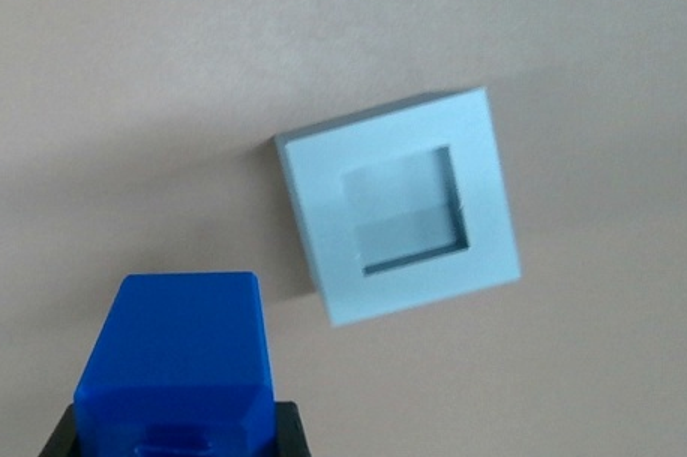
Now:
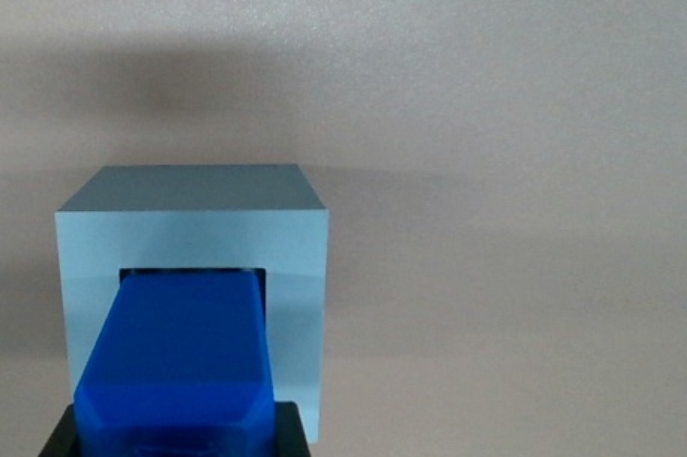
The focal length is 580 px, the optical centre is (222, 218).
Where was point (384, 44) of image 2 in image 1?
out of view
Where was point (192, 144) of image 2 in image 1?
[338, 100]
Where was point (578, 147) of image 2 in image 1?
[648, 18]
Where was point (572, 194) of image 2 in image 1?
[654, 57]
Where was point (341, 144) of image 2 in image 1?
[454, 69]
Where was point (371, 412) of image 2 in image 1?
[536, 289]
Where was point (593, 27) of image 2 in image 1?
out of view
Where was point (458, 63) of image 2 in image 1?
out of view
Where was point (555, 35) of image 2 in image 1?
out of view
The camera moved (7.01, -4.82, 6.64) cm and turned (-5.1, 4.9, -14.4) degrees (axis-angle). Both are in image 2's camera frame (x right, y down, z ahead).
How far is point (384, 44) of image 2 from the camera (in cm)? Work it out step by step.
Same point in image 1: out of view, so can't triangulate
Estimated depth ≈ 24.9 cm
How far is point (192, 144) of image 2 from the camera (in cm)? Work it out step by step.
Same point in image 1: (338, 100)
Lens distortion: small
Corrected for the turn = (338, 100) rotated by (5.1, -4.9, 14.4) degrees = (322, 75)
Parallax in x = 322 − 192 = 130 px
Pixels from centre = 322 − 222 = 100 px
Depth = (focal length × move right − pixels from centre × move ahead) / parallax = (580 × 7.01 − 100 × 6.64) / 130 = (4065.8 − 664) / 130 = 3401.8 / 130 = 26.2 cm
